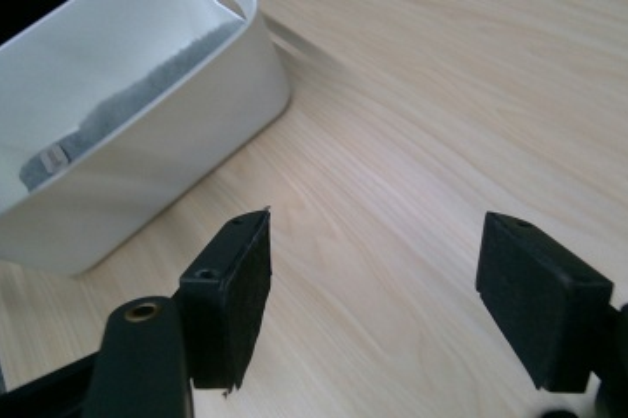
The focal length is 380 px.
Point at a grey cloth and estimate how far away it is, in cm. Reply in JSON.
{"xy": [129, 100], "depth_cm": 30.8}
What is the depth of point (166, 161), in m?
0.289
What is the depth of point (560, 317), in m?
0.069
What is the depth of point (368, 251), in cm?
26.8
